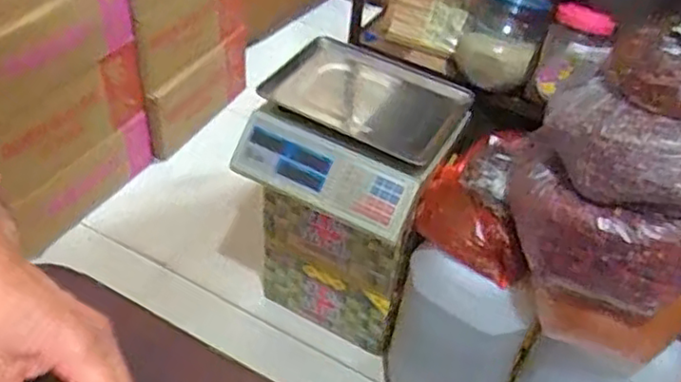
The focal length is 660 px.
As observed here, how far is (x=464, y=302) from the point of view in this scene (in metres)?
1.104

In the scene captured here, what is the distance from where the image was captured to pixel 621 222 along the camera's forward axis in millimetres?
882

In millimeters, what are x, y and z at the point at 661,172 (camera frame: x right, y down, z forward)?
(403, -23, 828)

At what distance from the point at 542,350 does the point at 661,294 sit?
0.339 m

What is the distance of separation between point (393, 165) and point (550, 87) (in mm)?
327

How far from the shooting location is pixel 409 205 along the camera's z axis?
3.543 feet

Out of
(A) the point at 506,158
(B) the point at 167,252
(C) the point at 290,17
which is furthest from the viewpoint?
(C) the point at 290,17

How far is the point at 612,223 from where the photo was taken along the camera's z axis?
2.897 feet

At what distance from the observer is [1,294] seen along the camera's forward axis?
0.394 meters

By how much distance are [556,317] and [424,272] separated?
0.757 feet

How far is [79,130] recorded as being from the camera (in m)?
1.422

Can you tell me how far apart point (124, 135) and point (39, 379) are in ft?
4.185

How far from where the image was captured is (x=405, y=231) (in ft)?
3.760

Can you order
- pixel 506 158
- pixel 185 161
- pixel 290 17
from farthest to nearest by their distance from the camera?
pixel 290 17 → pixel 185 161 → pixel 506 158

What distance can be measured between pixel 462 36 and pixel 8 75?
2.914ft

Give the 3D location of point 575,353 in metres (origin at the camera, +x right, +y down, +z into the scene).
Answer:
(0.395, 0.274, 1.106)

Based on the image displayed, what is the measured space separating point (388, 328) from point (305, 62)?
55.3 cm

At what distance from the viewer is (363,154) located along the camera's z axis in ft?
3.562

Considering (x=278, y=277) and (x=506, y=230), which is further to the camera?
(x=278, y=277)

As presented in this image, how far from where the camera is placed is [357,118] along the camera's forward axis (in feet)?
3.822

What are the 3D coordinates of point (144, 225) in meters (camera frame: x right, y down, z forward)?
(-0.491, 0.087, 1.649)

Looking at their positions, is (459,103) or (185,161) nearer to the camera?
(459,103)

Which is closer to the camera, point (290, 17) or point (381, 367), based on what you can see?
point (381, 367)
